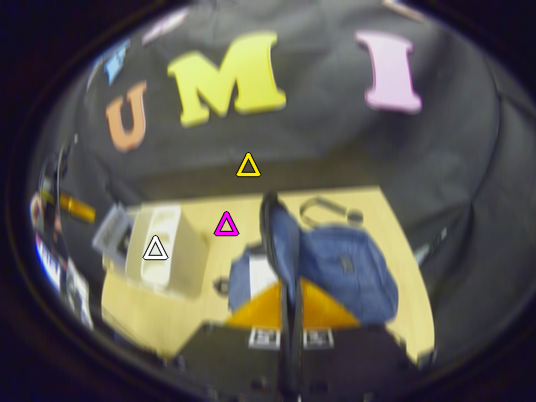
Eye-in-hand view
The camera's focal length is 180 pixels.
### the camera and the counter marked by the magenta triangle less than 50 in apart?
yes

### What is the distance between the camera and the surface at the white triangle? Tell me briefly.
The camera is 16.5 in from the surface at the white triangle.

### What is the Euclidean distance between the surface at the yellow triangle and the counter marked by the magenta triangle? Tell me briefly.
Close to 10.1 in.

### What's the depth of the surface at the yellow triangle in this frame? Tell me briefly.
25.4 in.

